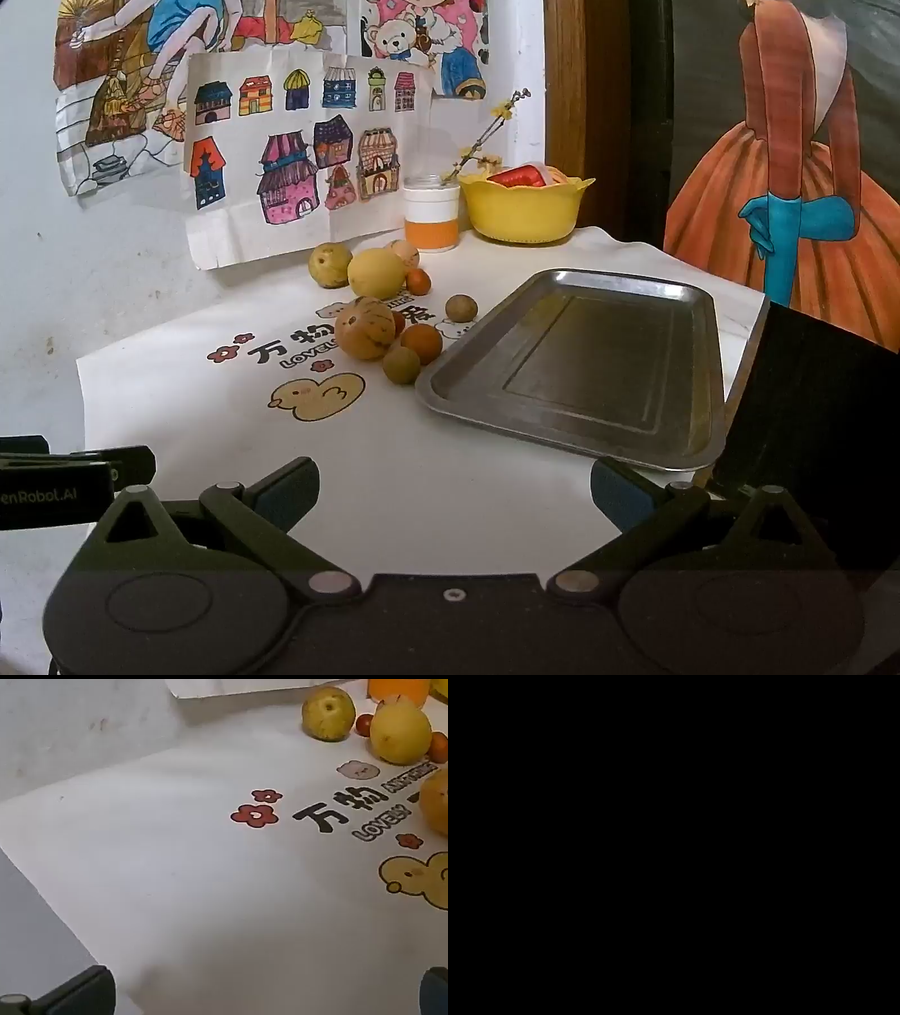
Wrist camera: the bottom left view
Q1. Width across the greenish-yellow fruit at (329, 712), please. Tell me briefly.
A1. About 5.1 cm, judging by the image.

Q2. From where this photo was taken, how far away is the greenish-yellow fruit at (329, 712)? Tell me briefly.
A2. Maybe 42.3 cm.

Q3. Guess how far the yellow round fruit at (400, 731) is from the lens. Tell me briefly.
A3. Close to 39.3 cm.

